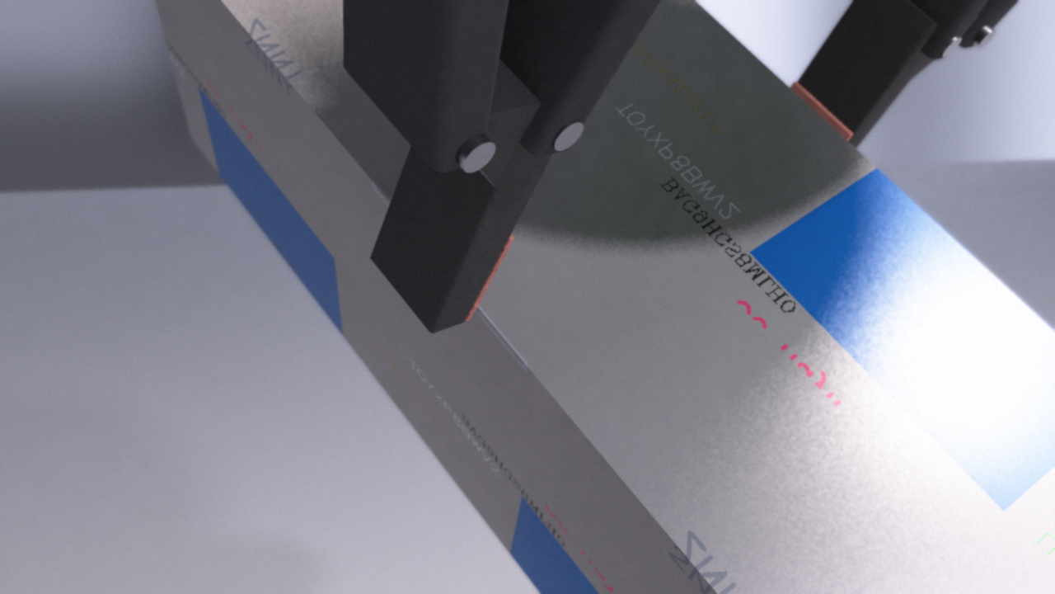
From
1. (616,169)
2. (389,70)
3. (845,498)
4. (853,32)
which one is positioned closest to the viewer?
(389,70)

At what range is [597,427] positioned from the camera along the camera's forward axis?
16.1 cm

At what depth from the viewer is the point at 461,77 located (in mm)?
118

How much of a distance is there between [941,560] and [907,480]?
0.012 meters

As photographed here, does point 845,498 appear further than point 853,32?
No

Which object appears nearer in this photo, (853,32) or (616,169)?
(616,169)

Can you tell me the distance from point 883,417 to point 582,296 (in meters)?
0.047

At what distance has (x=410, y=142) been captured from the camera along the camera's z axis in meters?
0.131

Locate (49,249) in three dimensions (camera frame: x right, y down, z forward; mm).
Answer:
(-913, -91, 2207)

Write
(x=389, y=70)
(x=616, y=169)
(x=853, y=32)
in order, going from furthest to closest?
(x=853, y=32) → (x=616, y=169) → (x=389, y=70)

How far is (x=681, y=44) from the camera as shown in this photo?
19.9 cm

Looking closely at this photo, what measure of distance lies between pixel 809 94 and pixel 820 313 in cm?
6.9

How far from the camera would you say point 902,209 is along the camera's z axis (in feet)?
0.606

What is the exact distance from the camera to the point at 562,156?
0.606 feet

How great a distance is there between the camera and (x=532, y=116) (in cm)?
13.8

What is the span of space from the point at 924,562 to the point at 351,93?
0.366 ft

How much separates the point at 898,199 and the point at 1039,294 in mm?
1450

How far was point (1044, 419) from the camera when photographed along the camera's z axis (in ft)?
0.548

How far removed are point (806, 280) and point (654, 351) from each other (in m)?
0.028

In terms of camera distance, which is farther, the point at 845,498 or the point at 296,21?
the point at 296,21

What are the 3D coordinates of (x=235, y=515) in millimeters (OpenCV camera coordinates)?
(-185, 138, 732)

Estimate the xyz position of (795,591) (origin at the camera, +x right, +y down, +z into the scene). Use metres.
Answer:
(0.035, 0.038, 0.151)

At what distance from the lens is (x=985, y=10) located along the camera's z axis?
0.217 m
